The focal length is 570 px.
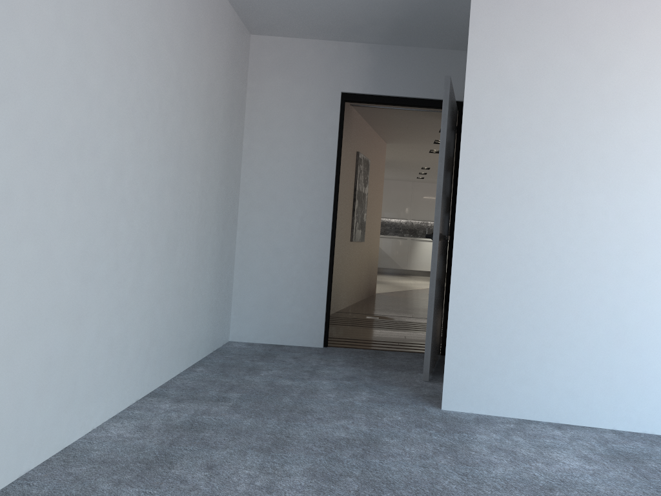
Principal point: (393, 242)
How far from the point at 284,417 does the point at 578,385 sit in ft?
5.12

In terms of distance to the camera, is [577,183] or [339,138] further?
[339,138]

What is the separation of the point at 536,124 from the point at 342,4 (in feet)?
5.53

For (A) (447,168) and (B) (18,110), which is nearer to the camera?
(B) (18,110)

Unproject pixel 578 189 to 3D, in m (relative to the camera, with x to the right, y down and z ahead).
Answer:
(1.00, -0.28, 3.06)

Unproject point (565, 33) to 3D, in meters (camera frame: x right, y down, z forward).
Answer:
(0.93, -1.13, 3.07)

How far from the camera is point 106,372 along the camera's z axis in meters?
2.57

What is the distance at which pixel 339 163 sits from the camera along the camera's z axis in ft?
15.3

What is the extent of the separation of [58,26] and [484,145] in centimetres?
204

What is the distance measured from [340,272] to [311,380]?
339 cm

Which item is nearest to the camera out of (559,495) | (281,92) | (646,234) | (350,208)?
(559,495)

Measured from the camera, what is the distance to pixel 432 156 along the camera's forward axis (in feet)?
34.4

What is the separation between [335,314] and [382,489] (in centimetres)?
460

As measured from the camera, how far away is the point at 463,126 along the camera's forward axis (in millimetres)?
3150

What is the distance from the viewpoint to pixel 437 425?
9.44ft

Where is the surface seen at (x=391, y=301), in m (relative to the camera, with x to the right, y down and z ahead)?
(-0.02, 0.88, 8.48)

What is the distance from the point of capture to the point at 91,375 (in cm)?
244

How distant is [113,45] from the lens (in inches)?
95.6

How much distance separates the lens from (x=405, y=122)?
7.62 metres

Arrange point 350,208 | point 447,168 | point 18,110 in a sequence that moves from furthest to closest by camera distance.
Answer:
1. point 350,208
2. point 447,168
3. point 18,110

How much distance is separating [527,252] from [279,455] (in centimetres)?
164

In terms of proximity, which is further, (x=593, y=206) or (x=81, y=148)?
(x=593, y=206)

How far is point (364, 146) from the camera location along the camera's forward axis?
7751 millimetres
